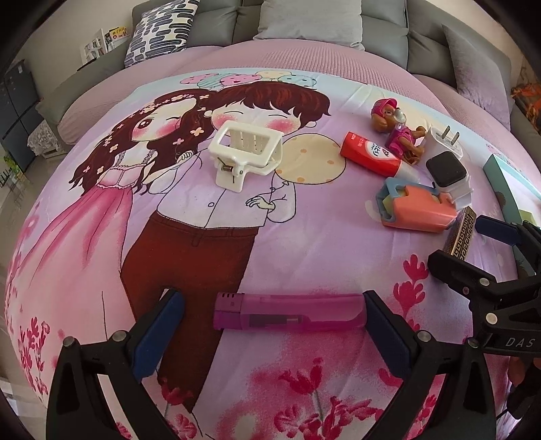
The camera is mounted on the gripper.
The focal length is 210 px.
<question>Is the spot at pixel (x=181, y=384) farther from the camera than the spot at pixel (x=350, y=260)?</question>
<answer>No</answer>
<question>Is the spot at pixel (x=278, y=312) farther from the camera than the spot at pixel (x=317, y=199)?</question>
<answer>No</answer>
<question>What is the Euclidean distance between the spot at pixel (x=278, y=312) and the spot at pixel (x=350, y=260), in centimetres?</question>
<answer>5.4 cm</answer>
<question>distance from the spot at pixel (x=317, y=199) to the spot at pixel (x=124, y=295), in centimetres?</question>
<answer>14.6 cm</answer>
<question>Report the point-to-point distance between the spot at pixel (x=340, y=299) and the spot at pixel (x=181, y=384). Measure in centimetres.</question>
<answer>9.8 cm</answer>
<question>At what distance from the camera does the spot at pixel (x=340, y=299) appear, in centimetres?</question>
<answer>10.1 cm</answer>
